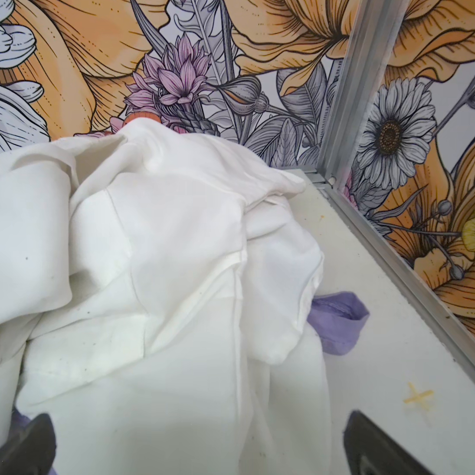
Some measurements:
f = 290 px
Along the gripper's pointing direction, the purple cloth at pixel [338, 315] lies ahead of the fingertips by 3 inches.
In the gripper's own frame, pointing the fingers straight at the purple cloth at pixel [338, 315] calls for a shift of 4 inches right and 1 inch down.
